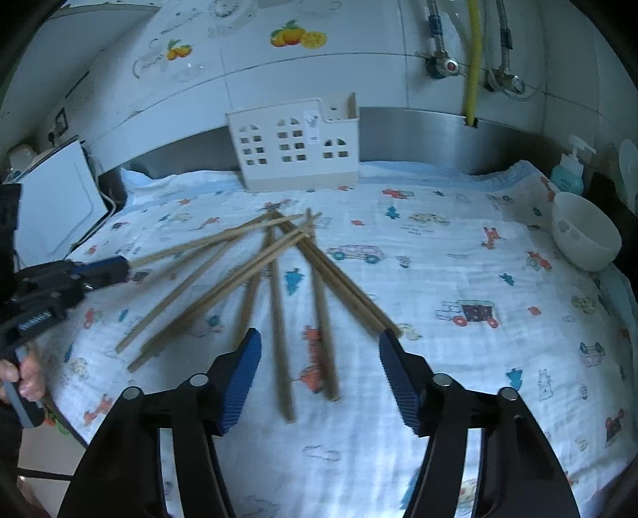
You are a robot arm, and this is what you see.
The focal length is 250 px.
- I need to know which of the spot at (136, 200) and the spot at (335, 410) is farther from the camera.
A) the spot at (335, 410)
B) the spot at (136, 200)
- B
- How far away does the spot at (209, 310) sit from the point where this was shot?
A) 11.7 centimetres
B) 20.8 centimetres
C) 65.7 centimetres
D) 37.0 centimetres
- B
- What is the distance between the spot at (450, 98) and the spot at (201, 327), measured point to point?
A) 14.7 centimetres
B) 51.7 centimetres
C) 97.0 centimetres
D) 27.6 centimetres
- B
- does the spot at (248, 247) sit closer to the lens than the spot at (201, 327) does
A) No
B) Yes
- A
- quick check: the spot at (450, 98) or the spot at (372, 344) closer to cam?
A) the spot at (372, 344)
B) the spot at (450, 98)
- A
